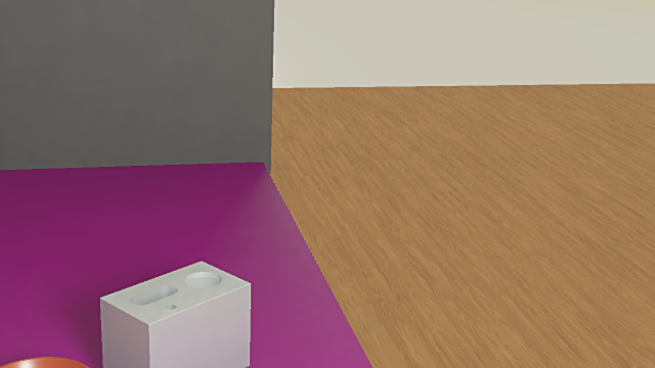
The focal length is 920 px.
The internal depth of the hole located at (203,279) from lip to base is 0.2 inches.
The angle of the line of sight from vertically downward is 71°.
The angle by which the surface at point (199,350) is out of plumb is 0°.
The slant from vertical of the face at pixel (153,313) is 90°.
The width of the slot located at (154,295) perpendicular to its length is 0.7 inches.
